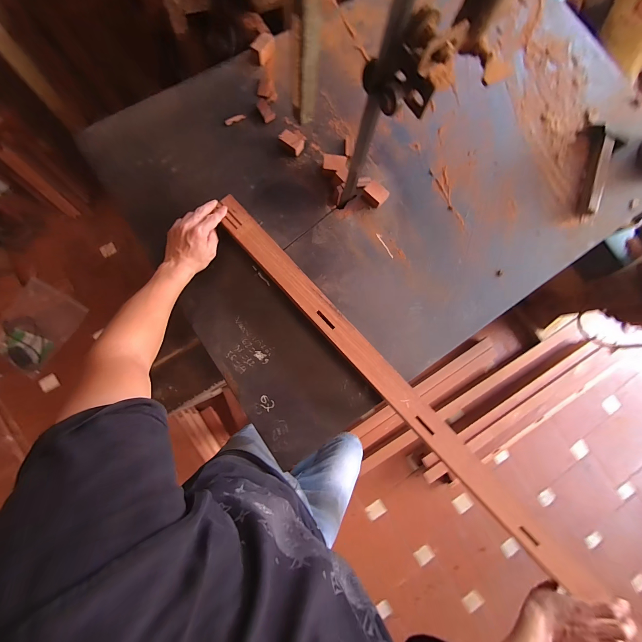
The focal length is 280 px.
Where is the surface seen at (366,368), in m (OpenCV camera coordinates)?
(0.090, 0.093, 0.544)

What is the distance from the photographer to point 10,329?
1.237 metres

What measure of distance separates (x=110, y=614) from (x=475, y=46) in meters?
0.620

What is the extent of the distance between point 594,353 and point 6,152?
2.757m

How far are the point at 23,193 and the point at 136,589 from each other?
74.37 inches

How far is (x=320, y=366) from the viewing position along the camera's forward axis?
0.589 m

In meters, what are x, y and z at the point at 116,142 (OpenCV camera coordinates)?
(-0.450, -0.391, 0.606)

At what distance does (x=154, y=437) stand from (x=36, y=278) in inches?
65.45

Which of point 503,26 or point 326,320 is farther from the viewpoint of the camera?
point 503,26

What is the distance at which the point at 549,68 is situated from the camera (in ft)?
2.344

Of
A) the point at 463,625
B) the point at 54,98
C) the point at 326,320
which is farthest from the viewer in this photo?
the point at 463,625

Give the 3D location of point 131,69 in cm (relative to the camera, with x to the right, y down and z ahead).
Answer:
(-83.1, -110.6, 121.3)

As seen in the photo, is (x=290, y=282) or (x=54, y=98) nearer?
(x=290, y=282)

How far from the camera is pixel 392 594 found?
1.259m

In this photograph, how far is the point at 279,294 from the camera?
0.600 m

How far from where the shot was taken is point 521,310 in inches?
58.61

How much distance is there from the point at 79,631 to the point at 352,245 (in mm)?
624

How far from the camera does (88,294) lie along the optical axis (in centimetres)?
136.1

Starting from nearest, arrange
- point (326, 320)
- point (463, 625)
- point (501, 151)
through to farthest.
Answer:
point (326, 320) → point (501, 151) → point (463, 625)

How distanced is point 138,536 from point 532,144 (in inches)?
39.42

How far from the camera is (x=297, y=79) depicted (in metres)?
0.655

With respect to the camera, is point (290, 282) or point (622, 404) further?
point (622, 404)

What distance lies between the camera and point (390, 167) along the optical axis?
66.5 centimetres
